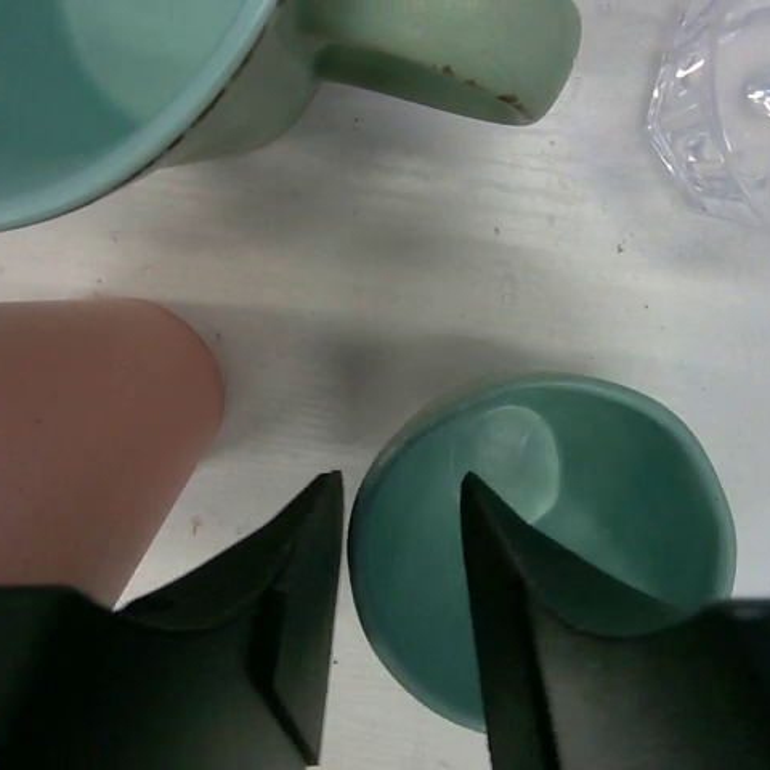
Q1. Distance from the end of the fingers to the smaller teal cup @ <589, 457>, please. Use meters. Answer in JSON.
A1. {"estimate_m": 0.062}

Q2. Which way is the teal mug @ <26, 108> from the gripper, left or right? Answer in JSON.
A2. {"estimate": "left"}

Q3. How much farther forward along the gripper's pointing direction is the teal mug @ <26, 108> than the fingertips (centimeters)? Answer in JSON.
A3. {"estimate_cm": 5.0}

